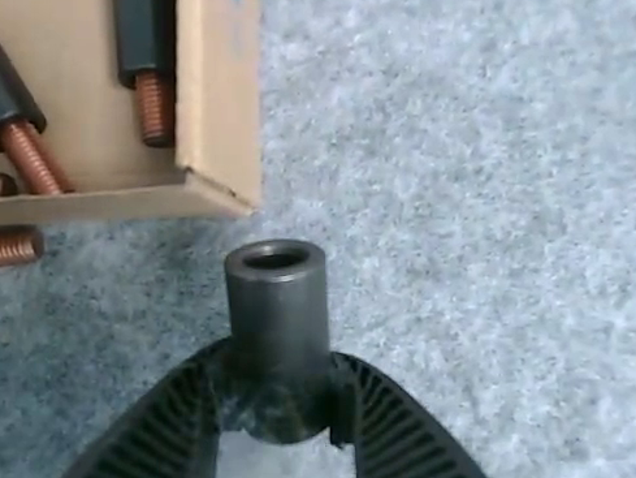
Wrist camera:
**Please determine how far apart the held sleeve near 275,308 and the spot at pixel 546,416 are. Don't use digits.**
eighty-six millimetres

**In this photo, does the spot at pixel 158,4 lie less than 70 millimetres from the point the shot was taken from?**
no

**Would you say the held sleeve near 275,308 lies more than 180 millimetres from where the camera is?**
no

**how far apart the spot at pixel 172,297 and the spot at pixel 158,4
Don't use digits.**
seventy-six millimetres

